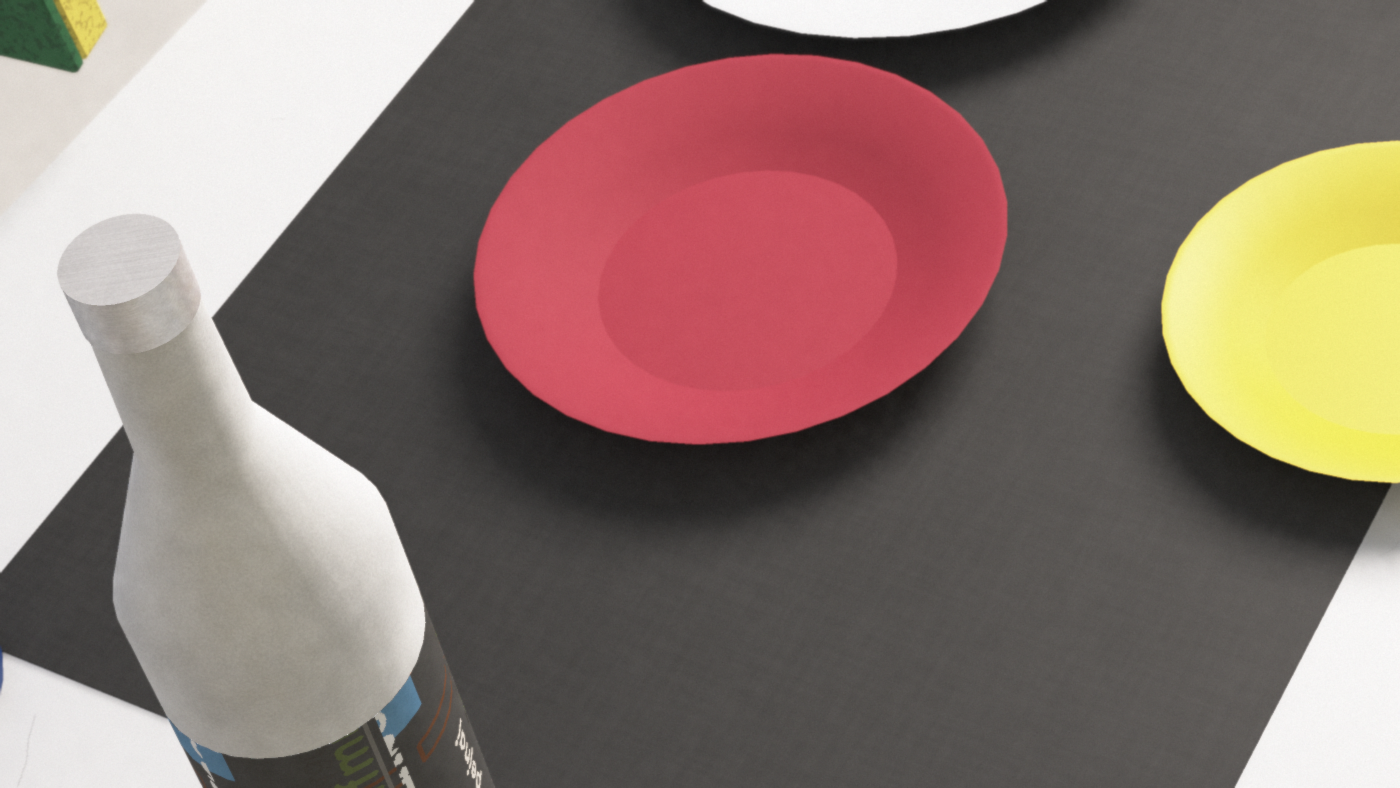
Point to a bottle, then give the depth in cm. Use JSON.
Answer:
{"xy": [255, 556], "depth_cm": 77.4}

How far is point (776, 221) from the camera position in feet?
3.68

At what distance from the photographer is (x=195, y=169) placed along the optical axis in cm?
120.3

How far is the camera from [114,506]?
109.0 centimetres

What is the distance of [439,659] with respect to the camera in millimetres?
846

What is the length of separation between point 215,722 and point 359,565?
5.8cm

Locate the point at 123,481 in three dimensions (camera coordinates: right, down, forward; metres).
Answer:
(-0.205, 0.031, 1.097)

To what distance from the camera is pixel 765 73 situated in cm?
115.0

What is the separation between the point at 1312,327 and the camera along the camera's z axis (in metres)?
1.04

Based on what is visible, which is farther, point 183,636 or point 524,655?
point 524,655

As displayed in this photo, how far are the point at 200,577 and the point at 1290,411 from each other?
0.40 m

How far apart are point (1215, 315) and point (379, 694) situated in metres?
0.36

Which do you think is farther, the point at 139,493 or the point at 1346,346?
the point at 1346,346

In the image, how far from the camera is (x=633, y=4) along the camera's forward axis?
1.22 m

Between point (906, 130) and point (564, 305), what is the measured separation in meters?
0.14

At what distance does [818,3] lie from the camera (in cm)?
118.5

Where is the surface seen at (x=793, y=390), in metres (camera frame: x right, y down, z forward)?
(0.032, -0.001, 1.061)

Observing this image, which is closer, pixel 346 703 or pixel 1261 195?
pixel 346 703
